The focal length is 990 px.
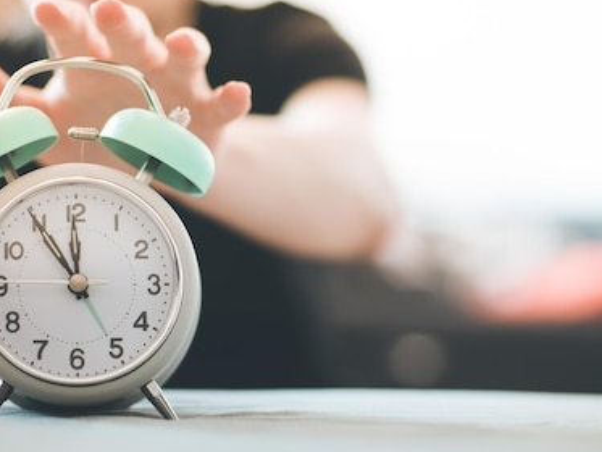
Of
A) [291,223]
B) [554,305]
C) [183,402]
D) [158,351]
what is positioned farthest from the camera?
[554,305]

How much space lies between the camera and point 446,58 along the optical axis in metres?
2.78

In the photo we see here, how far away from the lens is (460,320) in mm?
2490

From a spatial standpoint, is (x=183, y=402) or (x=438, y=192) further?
(x=438, y=192)

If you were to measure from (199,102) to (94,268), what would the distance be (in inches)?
7.0

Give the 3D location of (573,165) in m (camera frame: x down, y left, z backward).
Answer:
(-0.17, -0.78, -2.80)

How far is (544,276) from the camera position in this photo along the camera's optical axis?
254 centimetres

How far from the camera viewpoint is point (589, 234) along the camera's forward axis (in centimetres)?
277

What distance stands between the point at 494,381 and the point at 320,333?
38.5 inches

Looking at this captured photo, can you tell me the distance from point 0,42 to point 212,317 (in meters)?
0.54

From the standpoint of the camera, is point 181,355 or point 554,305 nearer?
point 181,355

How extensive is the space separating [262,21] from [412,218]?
1.27 metres

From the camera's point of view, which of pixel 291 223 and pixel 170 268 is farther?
pixel 291 223

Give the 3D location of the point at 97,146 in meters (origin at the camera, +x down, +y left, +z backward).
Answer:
(-0.07, 0.17, -0.82)

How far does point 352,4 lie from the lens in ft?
9.11

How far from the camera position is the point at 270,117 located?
4.79 ft

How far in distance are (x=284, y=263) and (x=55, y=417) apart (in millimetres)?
913

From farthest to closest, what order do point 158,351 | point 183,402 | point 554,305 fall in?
point 554,305
point 183,402
point 158,351

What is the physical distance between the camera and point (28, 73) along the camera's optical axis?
0.66 metres

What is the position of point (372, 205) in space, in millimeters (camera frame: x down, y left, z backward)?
(-33, -114, -1590)

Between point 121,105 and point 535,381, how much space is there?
175cm

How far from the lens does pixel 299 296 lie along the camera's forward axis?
153 centimetres

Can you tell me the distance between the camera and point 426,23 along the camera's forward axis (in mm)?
2784
